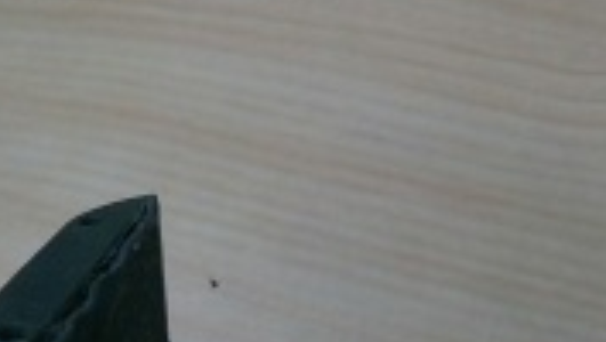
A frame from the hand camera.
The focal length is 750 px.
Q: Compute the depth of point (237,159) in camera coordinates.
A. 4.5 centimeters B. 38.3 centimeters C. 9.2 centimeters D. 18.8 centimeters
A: D
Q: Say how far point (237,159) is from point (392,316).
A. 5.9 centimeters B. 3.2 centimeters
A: A
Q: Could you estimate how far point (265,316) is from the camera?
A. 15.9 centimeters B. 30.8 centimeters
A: A
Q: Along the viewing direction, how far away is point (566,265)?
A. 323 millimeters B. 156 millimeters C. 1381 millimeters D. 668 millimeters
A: B
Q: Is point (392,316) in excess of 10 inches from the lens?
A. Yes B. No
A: B
